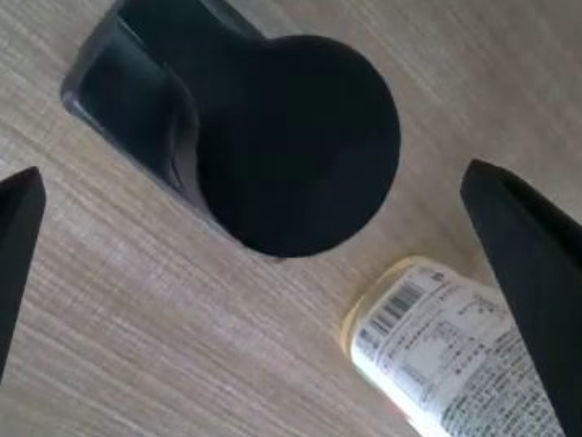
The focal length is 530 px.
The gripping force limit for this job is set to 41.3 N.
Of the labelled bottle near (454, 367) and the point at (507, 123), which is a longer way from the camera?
the point at (507, 123)
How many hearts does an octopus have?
Three hearts
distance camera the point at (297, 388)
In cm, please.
25.0 cm
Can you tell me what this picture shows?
A close view from between two dark gripper fingers shows a black object with a round, flat face and a container with a white printed label, both on a wood-grain surface.
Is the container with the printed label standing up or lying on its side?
It is lying on its side.
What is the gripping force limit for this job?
The gripping force limit is 41.3 N.
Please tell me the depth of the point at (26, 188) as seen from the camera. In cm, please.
10.5 cm
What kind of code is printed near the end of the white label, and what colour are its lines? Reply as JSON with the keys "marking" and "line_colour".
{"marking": "barcode", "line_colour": "black"}
